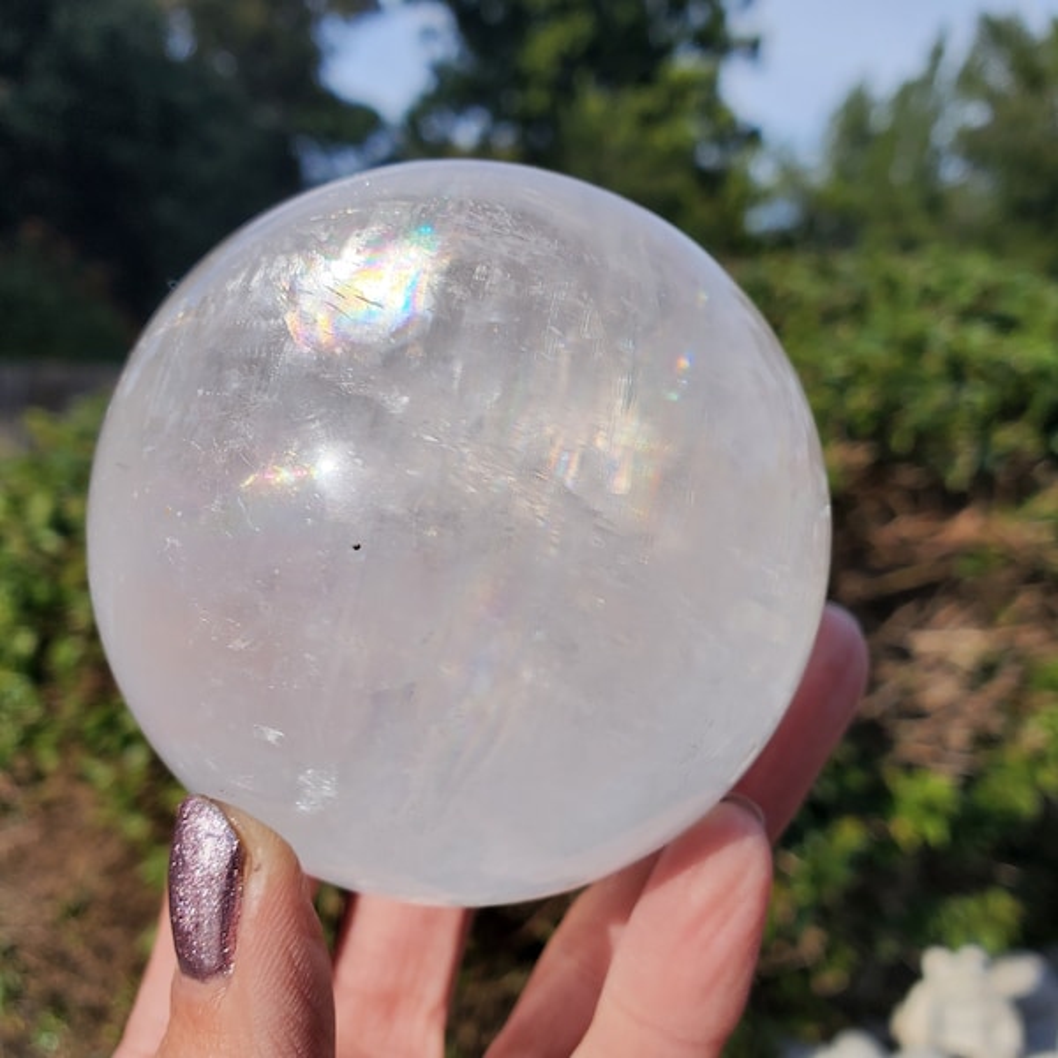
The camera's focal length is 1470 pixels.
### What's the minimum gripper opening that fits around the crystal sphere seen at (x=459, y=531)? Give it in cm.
7.5 cm

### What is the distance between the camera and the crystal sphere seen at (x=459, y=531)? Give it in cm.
14.2 cm

